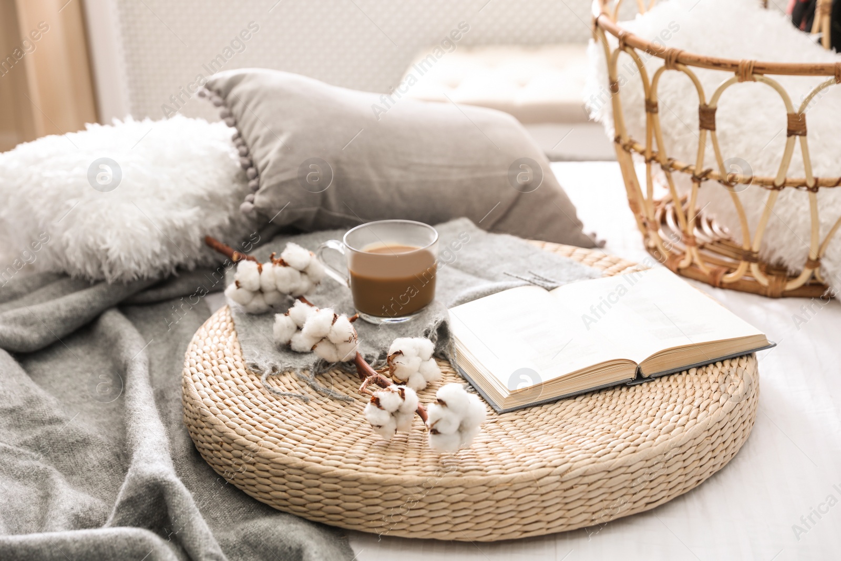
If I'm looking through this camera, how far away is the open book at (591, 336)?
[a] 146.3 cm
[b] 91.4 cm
b
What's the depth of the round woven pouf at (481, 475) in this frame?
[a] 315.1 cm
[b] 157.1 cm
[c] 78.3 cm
c
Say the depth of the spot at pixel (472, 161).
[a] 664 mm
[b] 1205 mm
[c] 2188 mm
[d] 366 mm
b
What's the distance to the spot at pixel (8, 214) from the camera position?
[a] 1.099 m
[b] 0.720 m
a
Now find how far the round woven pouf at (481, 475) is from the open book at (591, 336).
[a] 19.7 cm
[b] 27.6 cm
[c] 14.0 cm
a
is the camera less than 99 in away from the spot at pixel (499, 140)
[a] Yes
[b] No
a
